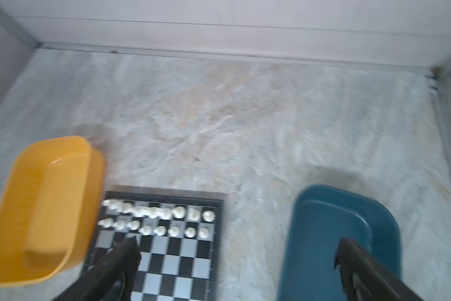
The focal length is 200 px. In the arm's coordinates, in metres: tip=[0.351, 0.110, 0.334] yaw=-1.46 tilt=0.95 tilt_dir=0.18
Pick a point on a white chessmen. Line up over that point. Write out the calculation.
White chessmen: at (189, 232)
Where the gripper would land: (251, 247)
Error right in the image ≈ -0.111 m
Error up in the image ≈ 0.025 m
Image right, in the arm's axes = (cos(yaw), sin(yaw)) = (cos(-1.46), sin(-1.46)) = (0.111, -0.994)
Image up, in the arm's axes = (-sin(yaw), cos(yaw)) = (0.994, 0.111)
Move = error right × image right + error up × image up = -0.111 × (0.111, -0.994) + 0.025 × (0.994, 0.111) = (0.013, 0.113) m
Target = tip + move = (0.351, 0.110) + (0.013, 0.113) = (0.364, 0.223) m
Length of the move = √(0.013² + 0.113²) = 0.114 m
Already lined up (within 0.02 m)? 0.114 ≥ 0.02, so no
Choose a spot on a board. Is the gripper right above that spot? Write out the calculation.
Board: at (177, 266)
Where the gripper would land: (251, 247)
Error right in the image ≈ -0.130 m
Error up in the image ≈ -0.026 m
Image right, in the arm's axes = (cos(yaw), sin(yaw)) = (cos(-1.46), sin(-1.46)) = (0.111, -0.994)
Image up, in the arm's axes = (-sin(yaw), cos(yaw)) = (0.994, 0.111)
Move = error right × image right + error up × image up = -0.130 × (0.111, -0.994) + (-0.026) × (0.994, 0.111) = (-0.040, 0.126) m
Target = tip + move = (0.351, 0.110) + (-0.040, 0.126) = (0.311, 0.236) m
Length of the move = √((-0.040)² + 0.126²) = 0.132 m
Lined up (within 0.02 m)? 0.132 ≥ 0.02, so no
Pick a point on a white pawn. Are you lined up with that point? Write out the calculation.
White pawn: at (161, 229)
Where the gripper would land: (251, 247)
Error right in the image ≈ -0.166 m
Error up in the image ≈ 0.030 m
Image right, in the arm's axes = (cos(yaw), sin(yaw)) = (cos(-1.46), sin(-1.46)) = (0.111, -0.994)
Image up, in the arm's axes = (-sin(yaw), cos(yaw)) = (0.994, 0.111)
Move = error right × image right + error up × image up = -0.166 × (0.111, -0.994) + 0.030 × (0.994, 0.111) = (0.011, 0.168) m
Target = tip + move = (0.351, 0.110) + (0.011, 0.168) = (0.362, 0.278) m
Length of the move = √(0.011² + 0.168²) = 0.168 m
Lined up (within 0.02 m)? 0.168 ≥ 0.02, so no
